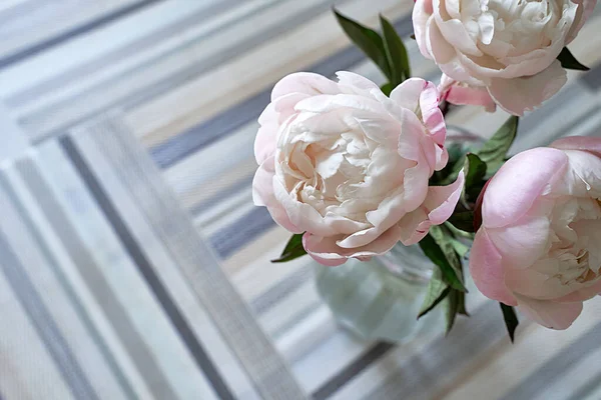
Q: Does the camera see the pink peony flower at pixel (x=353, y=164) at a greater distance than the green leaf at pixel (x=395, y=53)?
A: no
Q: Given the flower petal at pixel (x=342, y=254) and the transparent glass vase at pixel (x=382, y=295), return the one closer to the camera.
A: the flower petal
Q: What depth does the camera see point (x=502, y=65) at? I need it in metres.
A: about 0.571 metres
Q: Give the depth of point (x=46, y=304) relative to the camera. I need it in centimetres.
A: about 91.3 centimetres
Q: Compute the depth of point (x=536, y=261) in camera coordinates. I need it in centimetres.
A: about 55.7 centimetres
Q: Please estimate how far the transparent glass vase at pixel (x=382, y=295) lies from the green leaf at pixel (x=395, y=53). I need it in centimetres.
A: about 22.2 centimetres
